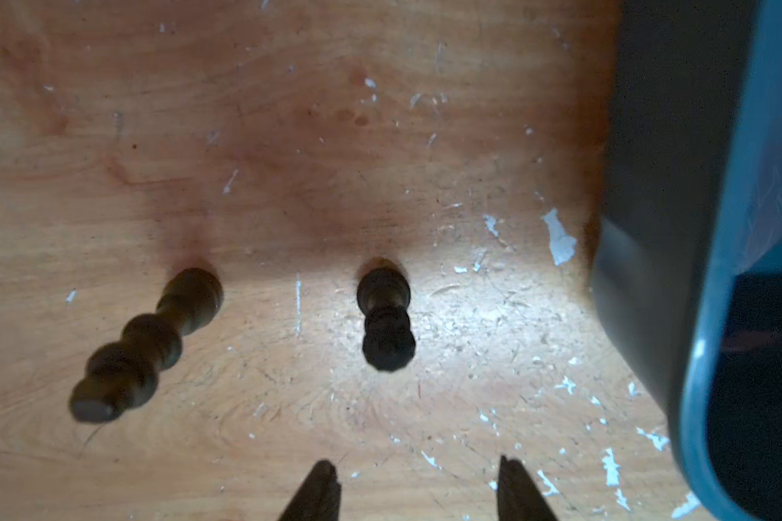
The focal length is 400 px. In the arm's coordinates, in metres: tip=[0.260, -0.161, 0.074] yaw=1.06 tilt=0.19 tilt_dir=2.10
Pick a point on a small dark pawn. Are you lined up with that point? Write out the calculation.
Small dark pawn: at (383, 288)
Spot straight below the gripper: (395, 352)
Offset right in the picture ≈ -0.004 m
Offset up in the picture ≈ 0.028 m
Picture right, in the arm's axes = (cos(yaw), sin(yaw)) = (cos(1.06), sin(1.06)) = (0.489, 0.872)
Picture up, in the arm's axes = (-sin(yaw), cos(yaw)) = (-0.872, 0.489)
Move = offset right * picture right + offset up * picture up = -0.004 * (0.489, 0.872) + 0.028 * (-0.872, 0.489) = (-0.026, 0.010) m
New position = tip + move = (0.260, -0.161) + (-0.026, 0.010) = (0.234, -0.151) m
Length of the move = sqrt((-0.026)^2 + 0.010^2) = 0.028 m
Lined up (within 0.02 m)? 0.028 >= 0.02, so no
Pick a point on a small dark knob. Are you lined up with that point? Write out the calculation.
Small dark knob: at (117, 384)
Spot straight below the gripper: (395, 352)
Offset right in the picture ≈ -0.065 m
Offset up in the picture ≈ 0.024 m (measured parallel to the ground, though from here the point appears below the landing spot)
Picture right, in the arm's axes = (cos(yaw), sin(yaw)) = (cos(1.06), sin(1.06)) = (0.489, 0.872)
Picture up, in the arm's axes = (-sin(yaw), cos(yaw)) = (-0.872, 0.489)
Move = offset right * picture right + offset up * picture up = -0.065 * (0.489, 0.872) + 0.024 * (-0.872, 0.489) = (-0.053, -0.045) m
New position = tip + move = (0.260, -0.161) + (-0.053, -0.045) = (0.207, -0.206) m
Length of the move = sqrt((-0.053)^2 + (-0.045)^2) = 0.070 m
Lined up (within 0.02 m)? 0.070 >= 0.02, so no
